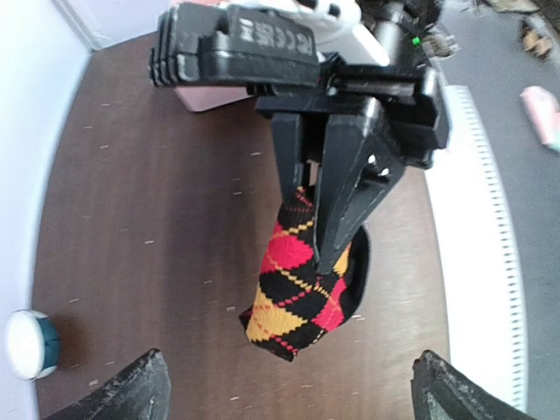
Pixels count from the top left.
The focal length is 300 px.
* **the sock seen at [302, 289] fingertip range:** 5.0 cm
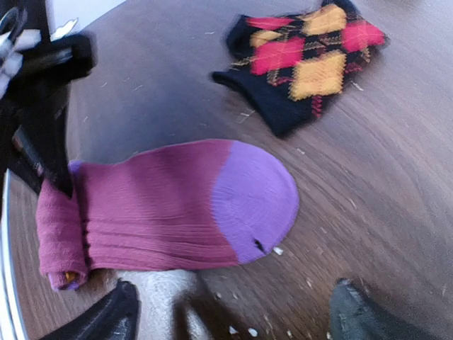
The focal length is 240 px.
* **the black argyle sock seen at [308, 59] fingertip range:** 16.1 cm
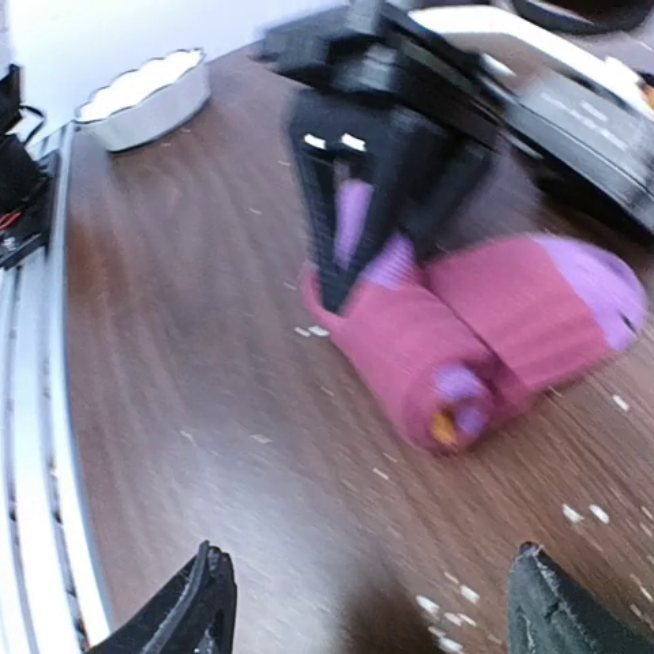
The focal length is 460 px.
* **the white dish seen at [143, 100] fingertip range:** 38.5 cm
